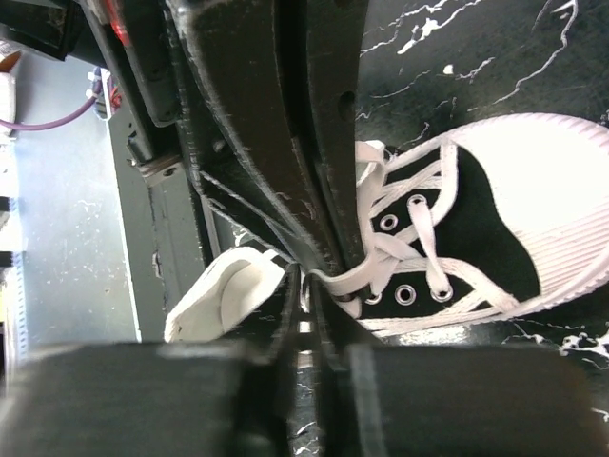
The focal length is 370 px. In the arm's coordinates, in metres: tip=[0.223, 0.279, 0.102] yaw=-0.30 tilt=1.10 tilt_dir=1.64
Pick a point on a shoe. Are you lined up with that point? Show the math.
Shoe: pixel (489, 214)
Going straight down, the gripper lands at: (395, 278)
Gap right in the picture ≈ 0.062 m
Gap up in the picture ≈ 0.027 m
Picture right, in the arm's axes = (cos(yaw), sin(yaw)) = (cos(-0.30), sin(-0.30)) = (0.955, -0.296)
Picture up, in the arm's axes = (-sin(yaw), cos(yaw)) = (0.296, 0.955)
Move = gap right × picture right + gap up × picture up = 0.062 × (0.955, -0.296) + 0.027 × (0.296, 0.955) = (0.067, 0.007) m
Target = tip + move = (0.223, 0.279) + (0.067, 0.007) = (0.290, 0.286) m
Length of the move = √(0.067² + 0.007²) = 0.067 m
Lined up (within 0.02 m)? 0.067 ≥ 0.02, so no
